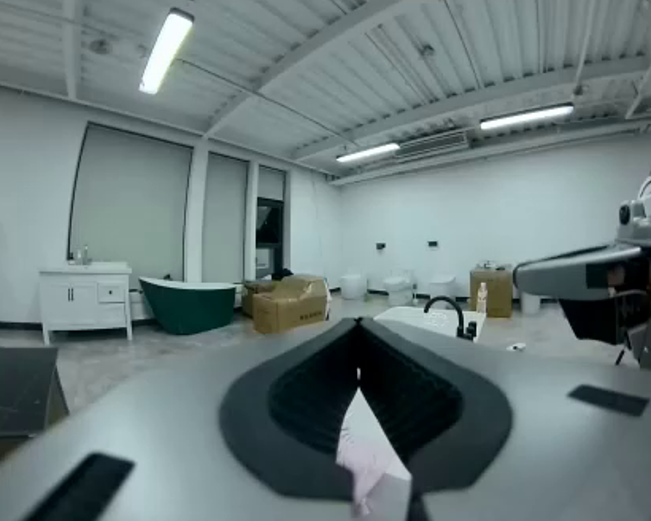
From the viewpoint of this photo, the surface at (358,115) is 2.94 metres away.
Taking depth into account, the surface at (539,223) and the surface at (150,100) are 5.94 metres apart.
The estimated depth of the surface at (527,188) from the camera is 2.99 metres.
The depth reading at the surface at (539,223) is 2.95 metres.
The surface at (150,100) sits 2.32 metres from the camera.
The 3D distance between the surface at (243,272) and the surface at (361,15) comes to 3.95 metres.
